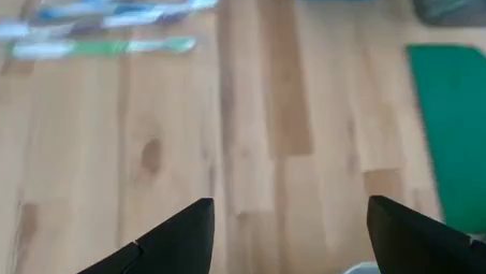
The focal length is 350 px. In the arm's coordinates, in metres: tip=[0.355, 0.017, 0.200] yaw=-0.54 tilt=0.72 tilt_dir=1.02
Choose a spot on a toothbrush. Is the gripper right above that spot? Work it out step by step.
Toothbrush: pixel (50, 48)
Going straight down, the gripper lands at: (273, 254)
Error right in the image ≈ -0.225 m
Error up in the image ≈ 0.194 m
Image right, in the arm's axes = (cos(yaw), sin(yaw)) = (cos(-0.54), sin(-0.54)) = (0.858, -0.514)
Image up, in the arm's axes = (-sin(yaw), cos(yaw)) = (0.514, 0.858)
Move = error right · image right + error up · image up = -0.225 · (0.858, -0.514) + 0.194 · (0.514, 0.858) = (-0.093, 0.282) m
Target = tip + move = (0.355, 0.017) + (-0.093, 0.282) = (0.262, 0.299) m
Length of the move = √((-0.093)² + 0.282²) = 0.297 m
Lined up (within 0.02 m)? 0.297 ≥ 0.02, so no
